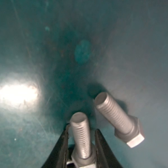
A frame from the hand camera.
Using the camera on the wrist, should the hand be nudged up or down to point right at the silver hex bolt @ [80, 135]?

up

